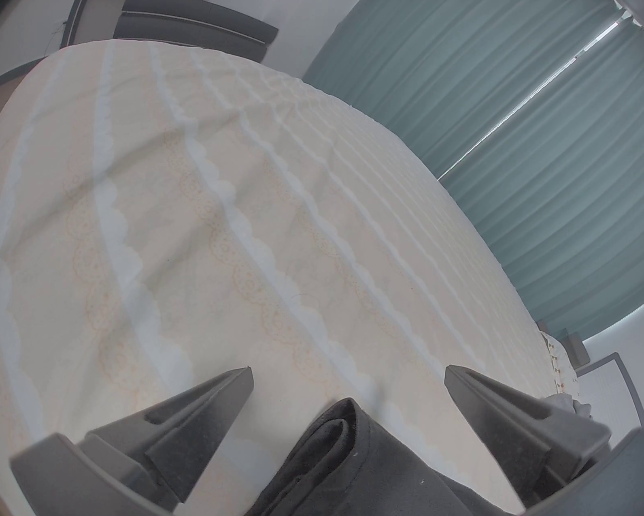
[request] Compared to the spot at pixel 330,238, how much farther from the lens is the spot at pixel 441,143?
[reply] ~100.9 centimetres
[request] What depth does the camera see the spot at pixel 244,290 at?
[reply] ~12.1 centimetres
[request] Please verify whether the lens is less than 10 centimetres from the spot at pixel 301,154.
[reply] no
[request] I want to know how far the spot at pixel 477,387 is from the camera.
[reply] ~5.8 centimetres
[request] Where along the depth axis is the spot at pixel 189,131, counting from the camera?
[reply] ~16.3 centimetres
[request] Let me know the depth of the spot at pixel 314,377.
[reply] ~11.1 centimetres
